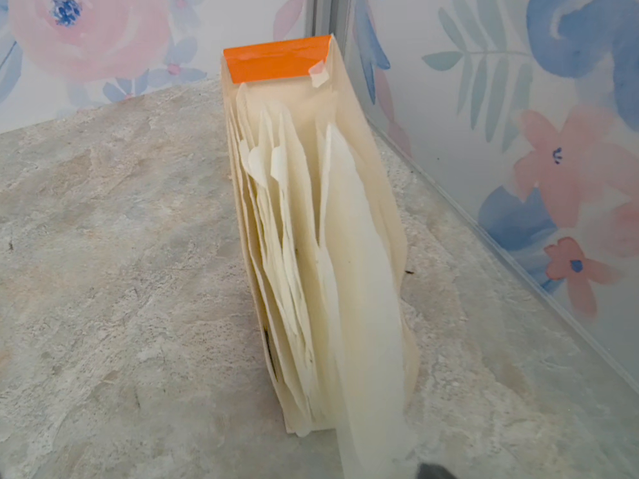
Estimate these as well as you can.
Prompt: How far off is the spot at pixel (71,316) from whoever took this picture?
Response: The camera is 9.8 inches from the spot at pixel (71,316).

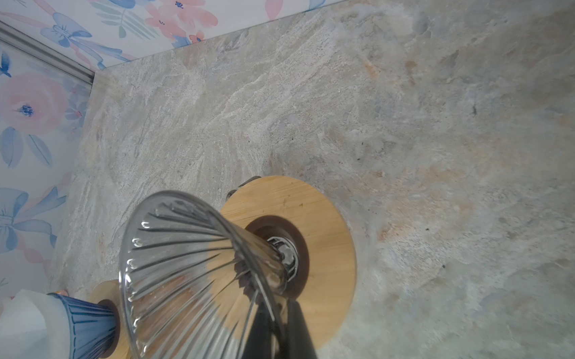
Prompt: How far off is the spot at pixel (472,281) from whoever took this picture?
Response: The camera is 8.4 inches from the spot at pixel (472,281).

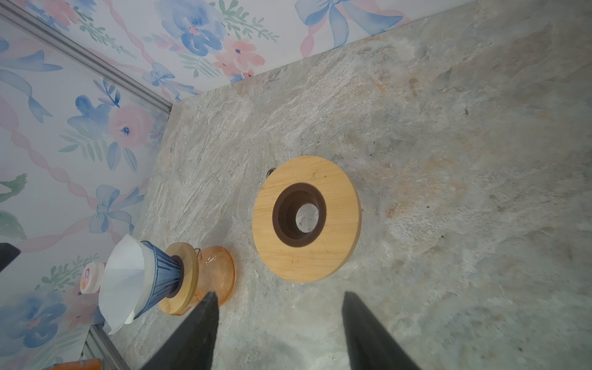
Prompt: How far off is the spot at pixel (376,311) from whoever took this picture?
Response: The camera is 10.0 inches from the spot at pixel (376,311).

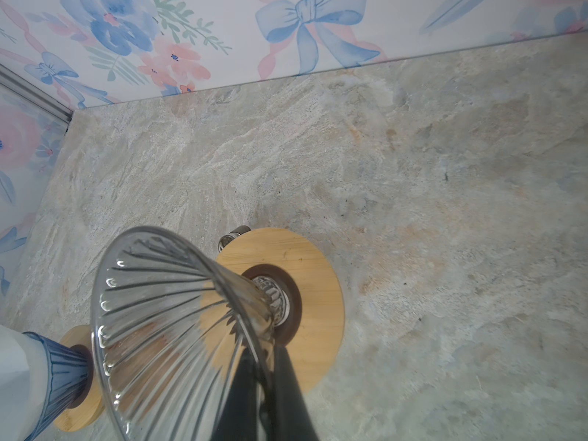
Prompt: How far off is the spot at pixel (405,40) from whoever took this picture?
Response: The camera is 13.8 inches from the spot at pixel (405,40).

